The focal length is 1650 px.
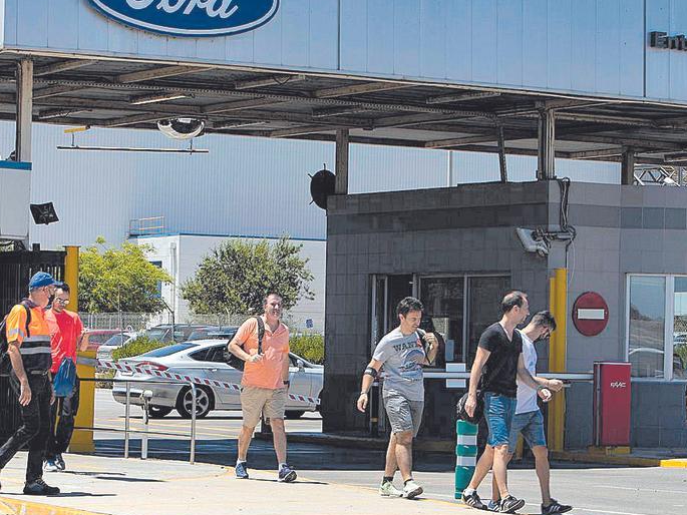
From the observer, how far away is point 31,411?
42.8 feet

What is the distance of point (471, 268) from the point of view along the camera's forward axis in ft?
74.5

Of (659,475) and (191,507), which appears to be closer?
(191,507)

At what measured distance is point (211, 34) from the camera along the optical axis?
59.0 feet

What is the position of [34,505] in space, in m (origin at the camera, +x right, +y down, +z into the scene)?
(-2.37, 1.91, 12.62)

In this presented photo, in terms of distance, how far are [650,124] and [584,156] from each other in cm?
558

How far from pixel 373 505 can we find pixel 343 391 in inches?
457

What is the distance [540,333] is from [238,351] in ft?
10.3

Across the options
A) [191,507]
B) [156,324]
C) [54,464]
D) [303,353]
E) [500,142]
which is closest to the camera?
[191,507]

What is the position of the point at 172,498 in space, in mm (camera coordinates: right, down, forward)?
(-1397, 1965, 13403)

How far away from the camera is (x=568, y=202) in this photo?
21.9 m

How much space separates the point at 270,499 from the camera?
1355 centimetres

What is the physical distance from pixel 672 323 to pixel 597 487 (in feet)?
20.1

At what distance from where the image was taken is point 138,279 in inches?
2852

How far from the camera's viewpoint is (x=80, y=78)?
20.8m

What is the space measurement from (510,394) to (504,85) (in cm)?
740

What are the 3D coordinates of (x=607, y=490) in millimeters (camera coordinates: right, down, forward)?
(2648, 2342, 16583)

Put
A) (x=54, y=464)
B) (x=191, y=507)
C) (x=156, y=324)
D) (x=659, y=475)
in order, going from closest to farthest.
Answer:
1. (x=191, y=507)
2. (x=54, y=464)
3. (x=659, y=475)
4. (x=156, y=324)

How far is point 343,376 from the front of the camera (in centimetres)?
2483

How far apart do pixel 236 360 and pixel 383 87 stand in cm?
572

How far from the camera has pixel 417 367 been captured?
14.1 meters

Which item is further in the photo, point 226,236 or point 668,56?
point 226,236
